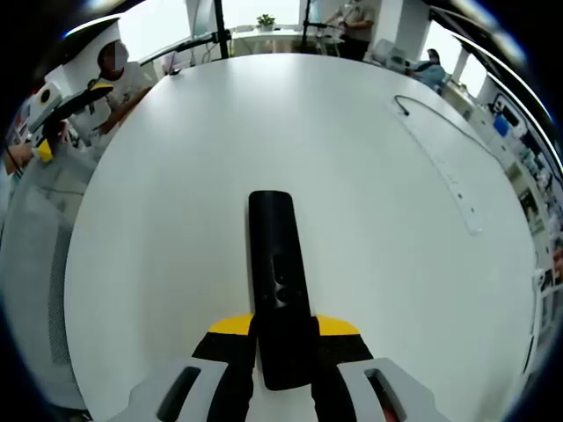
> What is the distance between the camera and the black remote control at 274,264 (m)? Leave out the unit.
0.121
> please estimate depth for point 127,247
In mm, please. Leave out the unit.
141
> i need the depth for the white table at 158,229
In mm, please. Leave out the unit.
151
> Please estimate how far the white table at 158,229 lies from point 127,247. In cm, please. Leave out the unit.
4.5
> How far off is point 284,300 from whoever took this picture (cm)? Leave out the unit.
10.9
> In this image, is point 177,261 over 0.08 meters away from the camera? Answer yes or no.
Yes.
